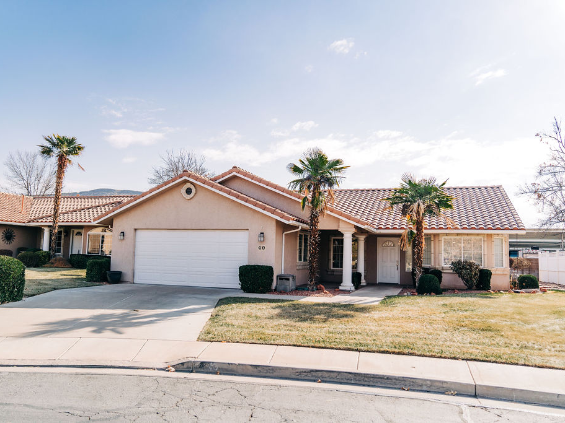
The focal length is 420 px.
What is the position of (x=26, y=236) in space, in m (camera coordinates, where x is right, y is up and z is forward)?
(-17.20, -1.67, 27.76)

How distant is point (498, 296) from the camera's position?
48.3 ft

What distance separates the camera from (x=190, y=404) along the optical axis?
5.19 metres

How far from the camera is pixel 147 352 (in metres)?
7.45

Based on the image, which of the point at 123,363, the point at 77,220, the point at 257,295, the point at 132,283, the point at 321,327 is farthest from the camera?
the point at 77,220

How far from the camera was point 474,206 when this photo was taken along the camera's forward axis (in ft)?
66.2

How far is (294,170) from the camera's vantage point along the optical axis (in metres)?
15.8

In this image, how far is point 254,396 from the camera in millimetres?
5565

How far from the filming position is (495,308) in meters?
11.5

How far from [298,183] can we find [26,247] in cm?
2119

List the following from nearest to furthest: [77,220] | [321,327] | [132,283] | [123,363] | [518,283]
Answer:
[123,363]
[321,327]
[132,283]
[518,283]
[77,220]

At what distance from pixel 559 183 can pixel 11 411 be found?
110ft

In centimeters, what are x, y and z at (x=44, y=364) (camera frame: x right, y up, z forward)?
(-397, -256, 691)

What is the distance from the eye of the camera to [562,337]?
8243mm

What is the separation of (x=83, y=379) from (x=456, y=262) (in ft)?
50.0

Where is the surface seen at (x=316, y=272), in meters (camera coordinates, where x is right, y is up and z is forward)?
(1.29, -2.30, 15.77)

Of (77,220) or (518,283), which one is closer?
(518,283)

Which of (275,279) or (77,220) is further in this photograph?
(77,220)

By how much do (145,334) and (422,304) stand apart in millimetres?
7857

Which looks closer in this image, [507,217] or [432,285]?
[432,285]

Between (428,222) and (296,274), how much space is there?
6310 millimetres

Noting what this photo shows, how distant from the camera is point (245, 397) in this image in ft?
18.1

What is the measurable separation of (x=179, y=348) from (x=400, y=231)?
12274 millimetres
